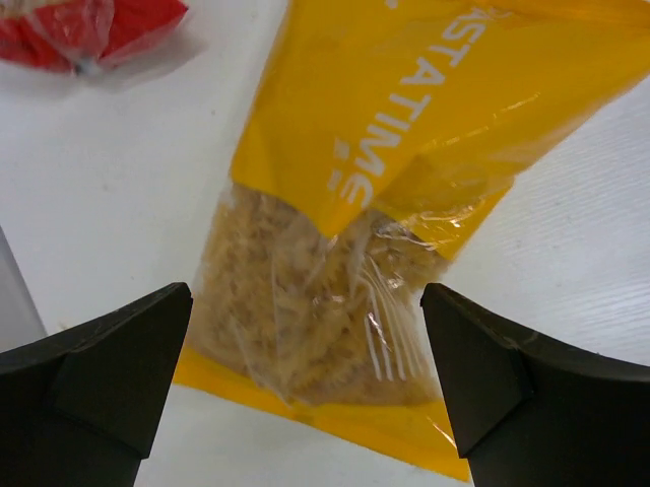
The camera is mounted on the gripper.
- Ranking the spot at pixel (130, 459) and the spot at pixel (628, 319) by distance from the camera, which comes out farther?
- the spot at pixel (628, 319)
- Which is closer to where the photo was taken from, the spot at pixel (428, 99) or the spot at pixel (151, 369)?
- the spot at pixel (151, 369)
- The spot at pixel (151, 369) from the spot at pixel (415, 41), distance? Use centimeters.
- approximately 15.6 cm
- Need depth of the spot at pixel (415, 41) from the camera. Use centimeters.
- approximately 16.2 cm
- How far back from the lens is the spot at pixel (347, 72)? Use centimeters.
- approximately 16.7 cm
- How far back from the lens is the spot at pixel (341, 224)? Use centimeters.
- approximately 16.7 cm
